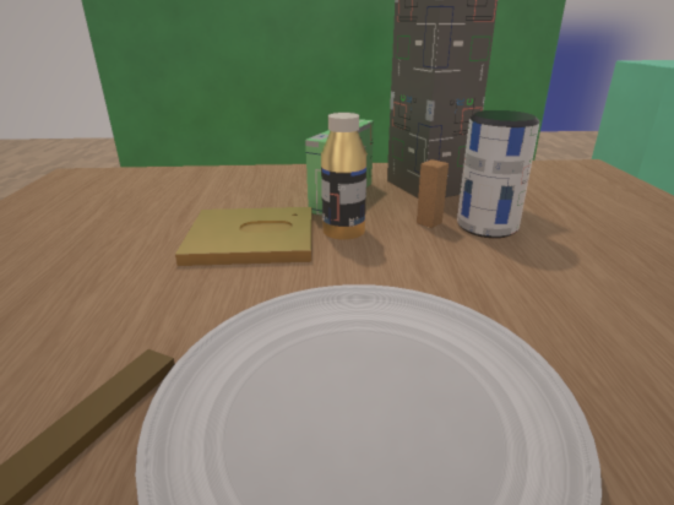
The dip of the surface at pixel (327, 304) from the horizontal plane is 23°.
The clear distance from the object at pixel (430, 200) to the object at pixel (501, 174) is 16 mm.
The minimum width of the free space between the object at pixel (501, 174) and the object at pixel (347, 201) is 104 mm.
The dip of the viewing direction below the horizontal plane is 28°.
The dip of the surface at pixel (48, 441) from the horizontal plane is 0°.
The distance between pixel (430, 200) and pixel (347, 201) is 96 mm.
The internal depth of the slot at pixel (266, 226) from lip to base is 3 mm.
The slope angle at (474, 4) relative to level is 90°.
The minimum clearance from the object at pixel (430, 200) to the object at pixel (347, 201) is 61 mm.
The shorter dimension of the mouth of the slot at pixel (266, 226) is 31 mm.
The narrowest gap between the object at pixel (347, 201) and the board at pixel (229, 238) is 12 mm.
